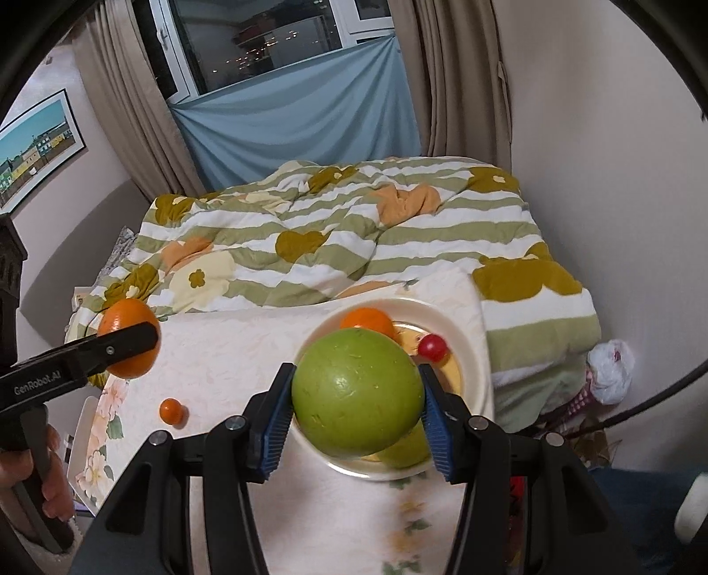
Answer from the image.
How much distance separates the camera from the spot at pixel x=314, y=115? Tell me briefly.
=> Roughly 117.2 centimetres.
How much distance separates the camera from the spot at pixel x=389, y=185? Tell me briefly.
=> Roughly 86.7 centimetres.
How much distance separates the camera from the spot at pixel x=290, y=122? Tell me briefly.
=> Roughly 119.9 centimetres.
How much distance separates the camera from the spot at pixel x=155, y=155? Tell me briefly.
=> Roughly 107.3 centimetres.
